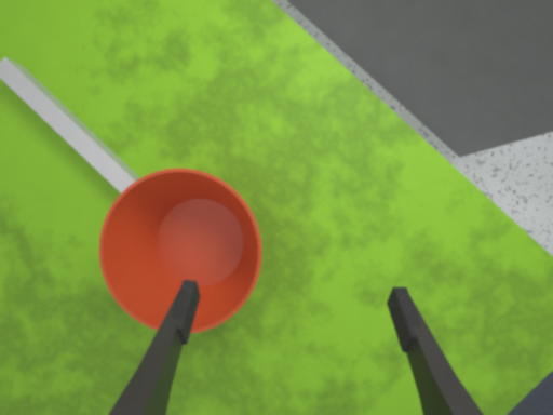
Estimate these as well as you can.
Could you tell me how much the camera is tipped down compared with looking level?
Approximately 87°

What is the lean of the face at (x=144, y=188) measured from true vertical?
Approximately 18°

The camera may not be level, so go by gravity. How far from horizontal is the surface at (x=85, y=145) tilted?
Approximately 0°

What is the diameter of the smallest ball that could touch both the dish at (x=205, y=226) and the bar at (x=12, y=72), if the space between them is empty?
Approximately 16 millimetres

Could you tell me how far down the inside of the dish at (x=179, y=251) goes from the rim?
Approximately 46 millimetres

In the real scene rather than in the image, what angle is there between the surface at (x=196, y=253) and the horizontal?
Approximately 0°

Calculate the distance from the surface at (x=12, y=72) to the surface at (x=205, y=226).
Approximately 208 millimetres

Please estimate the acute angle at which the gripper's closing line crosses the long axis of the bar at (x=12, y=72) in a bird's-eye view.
Approximately 41°

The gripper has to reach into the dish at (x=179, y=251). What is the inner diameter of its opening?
Approximately 112 millimetres

